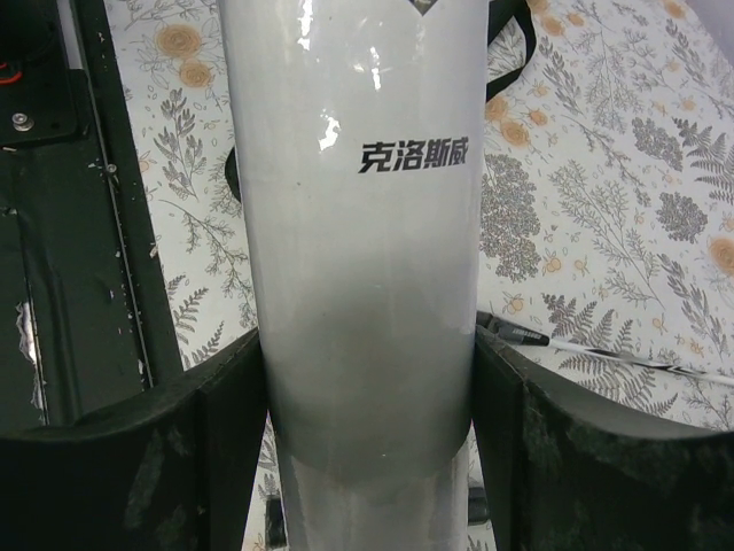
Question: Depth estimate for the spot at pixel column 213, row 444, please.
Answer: around 9.3 cm

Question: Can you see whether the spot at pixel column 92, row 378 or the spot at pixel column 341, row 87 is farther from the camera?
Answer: the spot at pixel column 92, row 378

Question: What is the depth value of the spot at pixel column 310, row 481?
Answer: around 11.7 cm

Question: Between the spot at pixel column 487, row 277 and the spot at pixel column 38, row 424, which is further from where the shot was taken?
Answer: the spot at pixel column 487, row 277

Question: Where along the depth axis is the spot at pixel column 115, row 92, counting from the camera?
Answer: around 38.0 cm

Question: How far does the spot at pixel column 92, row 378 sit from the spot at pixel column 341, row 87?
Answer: around 30.3 cm

